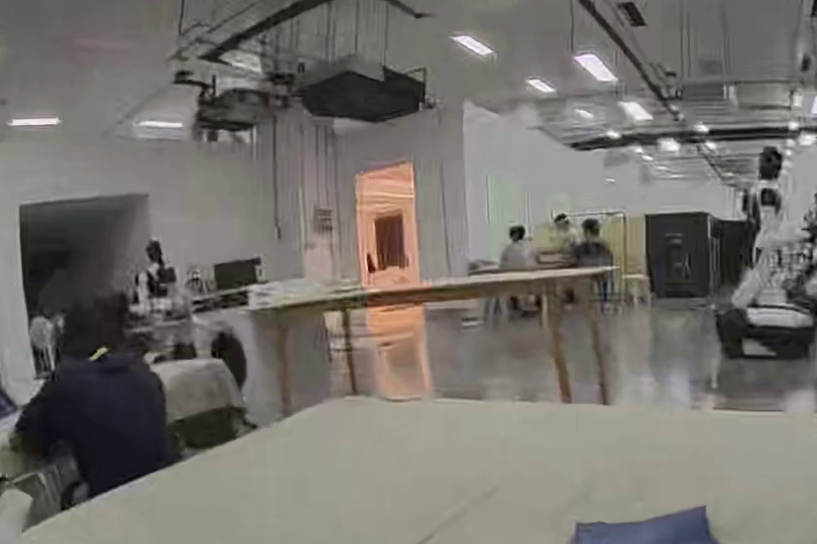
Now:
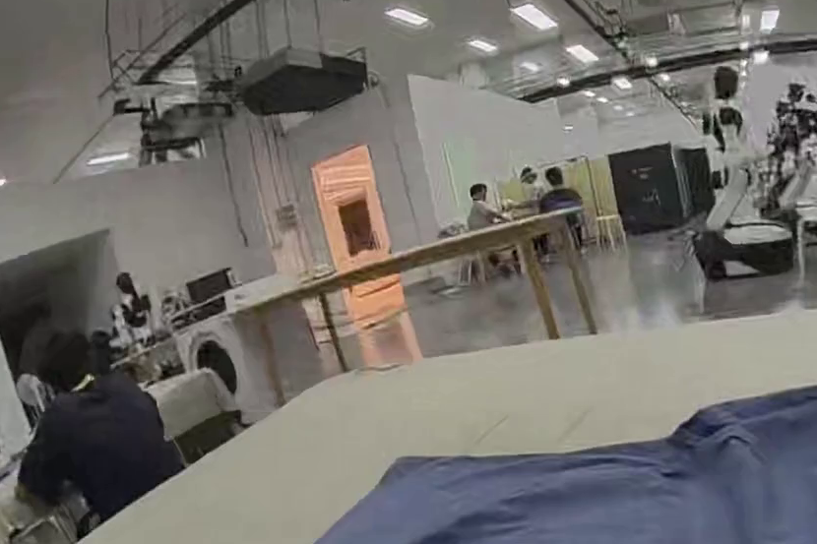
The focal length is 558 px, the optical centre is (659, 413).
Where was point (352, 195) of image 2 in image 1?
[391, 210]
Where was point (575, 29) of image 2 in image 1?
[632, 85]
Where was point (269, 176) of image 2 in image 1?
[313, 176]
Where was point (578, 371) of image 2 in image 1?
[585, 442]
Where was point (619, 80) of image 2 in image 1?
[667, 141]
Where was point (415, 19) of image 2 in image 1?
[480, 49]
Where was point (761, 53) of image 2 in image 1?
[808, 135]
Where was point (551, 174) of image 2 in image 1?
[587, 225]
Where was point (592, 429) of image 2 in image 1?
[592, 512]
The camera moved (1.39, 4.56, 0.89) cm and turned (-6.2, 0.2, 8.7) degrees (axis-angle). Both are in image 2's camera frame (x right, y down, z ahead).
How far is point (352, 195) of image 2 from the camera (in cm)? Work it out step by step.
Match in image 1: (391, 210)
Lens distortion: too large to triangulate
Estimated depth: about 675.9 cm
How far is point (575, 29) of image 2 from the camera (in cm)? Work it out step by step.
Match in image 1: (632, 85)
Lens distortion: too large to triangulate
Estimated depth: about 707.0 cm
